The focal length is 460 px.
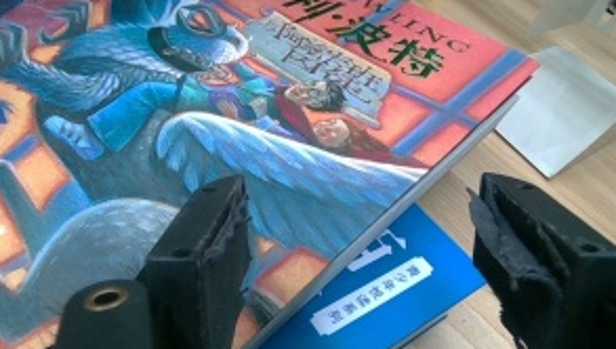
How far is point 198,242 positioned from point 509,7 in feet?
1.262

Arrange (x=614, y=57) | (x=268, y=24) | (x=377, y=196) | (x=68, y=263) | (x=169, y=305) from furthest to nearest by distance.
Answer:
(x=614, y=57) → (x=268, y=24) → (x=377, y=196) → (x=68, y=263) → (x=169, y=305)

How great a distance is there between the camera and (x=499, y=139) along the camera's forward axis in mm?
259

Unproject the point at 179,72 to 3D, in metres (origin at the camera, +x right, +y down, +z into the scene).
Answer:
(-0.047, -0.038, 0.171)

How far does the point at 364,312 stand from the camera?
0.458ft

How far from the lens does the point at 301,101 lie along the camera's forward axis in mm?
168

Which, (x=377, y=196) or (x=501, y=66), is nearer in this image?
(x=377, y=196)

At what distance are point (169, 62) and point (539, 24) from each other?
25.2cm

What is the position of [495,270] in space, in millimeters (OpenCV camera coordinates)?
(35, 18, 84)

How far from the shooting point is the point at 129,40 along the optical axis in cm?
17.7

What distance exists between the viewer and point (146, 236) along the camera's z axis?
0.412 feet

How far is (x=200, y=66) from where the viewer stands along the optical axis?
0.175 meters

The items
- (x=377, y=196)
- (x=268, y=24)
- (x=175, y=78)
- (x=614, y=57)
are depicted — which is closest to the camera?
(x=377, y=196)

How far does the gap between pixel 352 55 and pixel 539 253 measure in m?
0.131

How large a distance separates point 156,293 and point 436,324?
0.456 ft

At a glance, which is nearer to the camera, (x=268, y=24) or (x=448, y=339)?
(x=448, y=339)

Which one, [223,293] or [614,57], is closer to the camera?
[223,293]

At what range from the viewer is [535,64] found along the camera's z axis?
0.187 meters

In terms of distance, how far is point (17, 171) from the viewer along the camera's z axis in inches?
5.20

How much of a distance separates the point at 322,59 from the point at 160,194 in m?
0.088

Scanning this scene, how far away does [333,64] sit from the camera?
0.185 m

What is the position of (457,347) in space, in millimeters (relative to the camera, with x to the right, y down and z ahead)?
(58, 67, 174)

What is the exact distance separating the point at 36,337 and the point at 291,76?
0.118m
